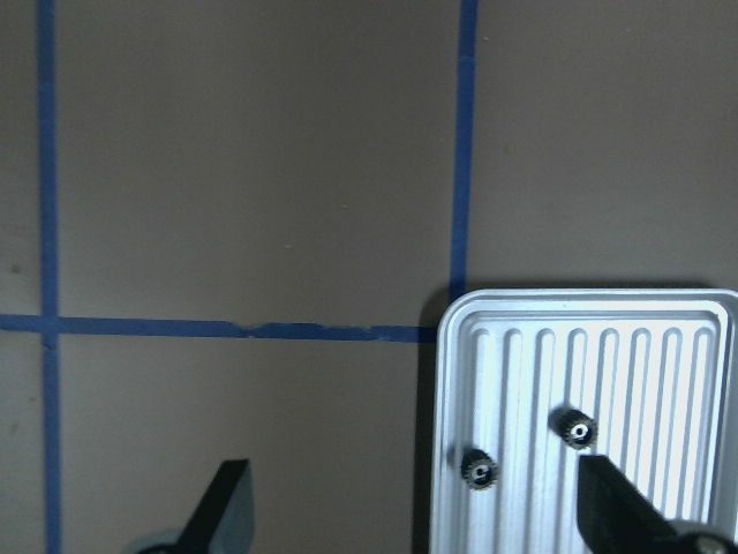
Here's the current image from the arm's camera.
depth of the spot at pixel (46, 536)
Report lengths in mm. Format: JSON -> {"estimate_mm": 330}
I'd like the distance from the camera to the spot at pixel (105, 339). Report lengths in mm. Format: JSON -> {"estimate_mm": 318}
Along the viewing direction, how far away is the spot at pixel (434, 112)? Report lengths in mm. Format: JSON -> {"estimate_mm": 312}
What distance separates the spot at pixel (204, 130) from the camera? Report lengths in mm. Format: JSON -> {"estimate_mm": 307}
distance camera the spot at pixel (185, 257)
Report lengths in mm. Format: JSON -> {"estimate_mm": 315}
